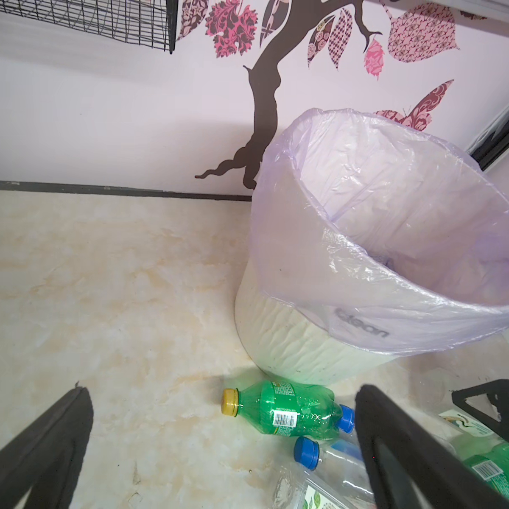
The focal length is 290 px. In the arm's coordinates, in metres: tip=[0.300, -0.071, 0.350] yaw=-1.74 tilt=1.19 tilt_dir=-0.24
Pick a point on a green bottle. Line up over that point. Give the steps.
Green bottle: at (288, 409)
Going straight down, the gripper lands at: (166, 483)
Error right in the picture ≈ 0.145 m
Error up in the picture ≈ 0.066 m
Picture right, in the arm's axes = (cos(yaw), sin(yaw)) = (cos(-1.74), sin(-1.74)) = (-0.168, -0.986)
Picture up, in the arm's axes = (-sin(yaw), cos(yaw)) = (0.986, -0.168)
Move = error right * picture right + error up * picture up = 0.145 * (-0.168, -0.986) + 0.066 * (0.986, -0.168) = (0.041, -0.154) m
Goal = tip + move = (0.300, -0.071) + (0.041, -0.154) = (0.341, -0.225) m
Distance to move = sqrt(0.041^2 + (-0.154)^2) = 0.159 m
Lined up already (within 0.02 m)? 0.159 >= 0.02, so no
